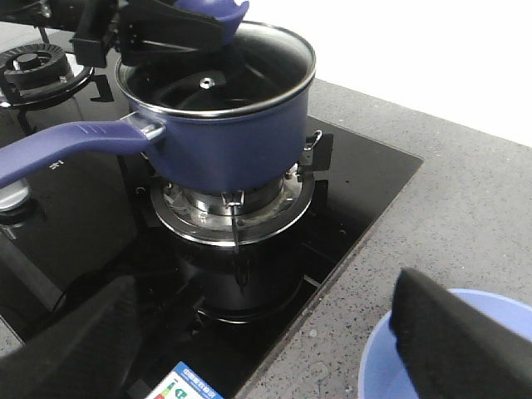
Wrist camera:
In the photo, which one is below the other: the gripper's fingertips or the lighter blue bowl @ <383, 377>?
The lighter blue bowl @ <383, 377>.

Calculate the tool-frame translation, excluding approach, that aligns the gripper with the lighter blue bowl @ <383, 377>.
77 mm to the right / 142 mm down.

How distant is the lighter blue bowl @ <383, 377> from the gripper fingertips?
197 mm.

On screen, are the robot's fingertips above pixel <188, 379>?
Yes.

